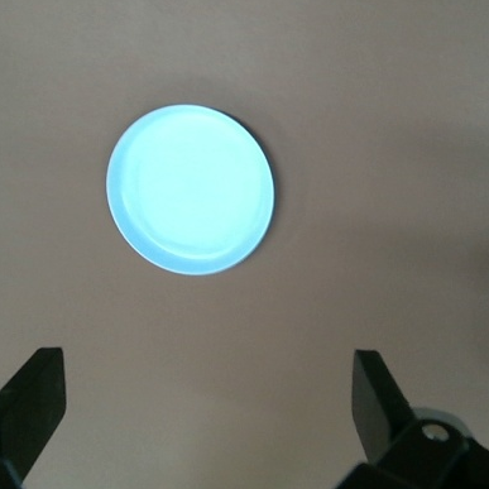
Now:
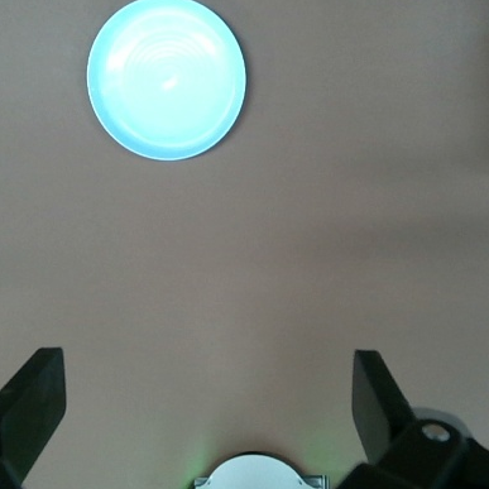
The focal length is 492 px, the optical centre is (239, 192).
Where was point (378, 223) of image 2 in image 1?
hidden
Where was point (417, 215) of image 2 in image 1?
[416, 395]
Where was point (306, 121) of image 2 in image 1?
[324, 269]
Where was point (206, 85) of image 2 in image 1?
[229, 205]
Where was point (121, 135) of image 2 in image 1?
[131, 230]
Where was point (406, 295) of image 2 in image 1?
hidden
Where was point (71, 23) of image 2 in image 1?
[108, 103]
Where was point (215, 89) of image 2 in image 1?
[237, 211]
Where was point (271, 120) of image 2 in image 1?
[287, 257]
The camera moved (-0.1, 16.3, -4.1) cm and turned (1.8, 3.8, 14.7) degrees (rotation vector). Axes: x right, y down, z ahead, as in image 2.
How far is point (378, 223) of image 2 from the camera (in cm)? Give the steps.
Same point in image 1: hidden, so can't triangulate
Depth by eye ≈ 59.7 cm
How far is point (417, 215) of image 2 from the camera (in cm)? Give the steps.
Same point in image 1: (416, 395)
Lens distortion: small
With the camera's turn undone = (416, 395) rotated by (-1.8, -3.8, -14.7) degrees = (429, 361)
Shift in y = 361 - 215 = 146 px
Pixels from centre = 361 - 192 = 169 px
Depth = (focal length · move down - pixels from centre · move ahead) / shift = (492 · 16.3 - 169 · (-4.1)) / 146 = (8019.6 - (-692.9)) / 146 = 8712.5 / 146 = 59.7 cm
